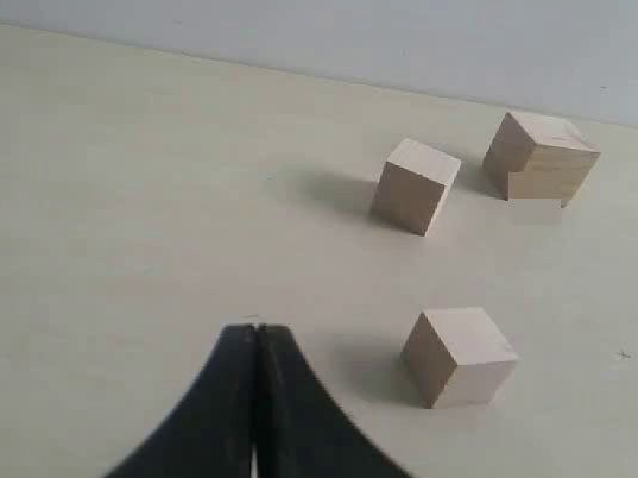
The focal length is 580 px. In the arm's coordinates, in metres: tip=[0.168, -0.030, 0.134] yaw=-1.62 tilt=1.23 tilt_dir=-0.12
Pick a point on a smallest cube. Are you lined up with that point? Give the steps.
Smallest cube: pixel (460, 357)
Where the gripper would land if lowered vertically: below the picture
Error right in the picture: about 0.132 m
Error up in the picture: about 0.115 m
Picture right, in the arm's axes = (cos(yaw), sin(yaw)) = (cos(-1.62), sin(-1.62)) = (-0.049, -0.999)
Picture up, in the arm's axes = (-sin(yaw), cos(yaw)) = (0.999, -0.049)
Move = error right * picture right + error up * picture up = 0.132 * (-0.049, -0.999) + 0.115 * (0.999, -0.049) = (0.108, -0.138) m
Goal = tip + move = (0.168, -0.030) + (0.108, -0.138) = (0.276, -0.168) m
Distance to move = sqrt(0.108^2 + (-0.138)^2) = 0.175 m
Lined up (within 0.02 m)? 0.175 >= 0.02, so no
